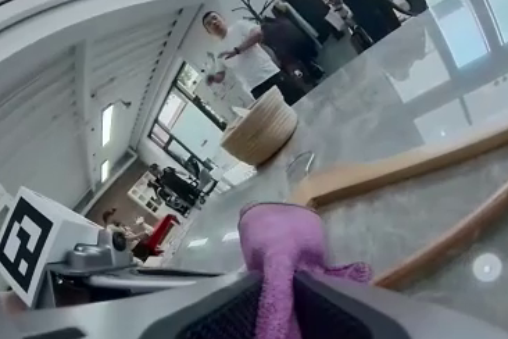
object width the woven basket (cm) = 8.9
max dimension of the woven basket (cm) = 16.0
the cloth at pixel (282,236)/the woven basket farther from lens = woven basket
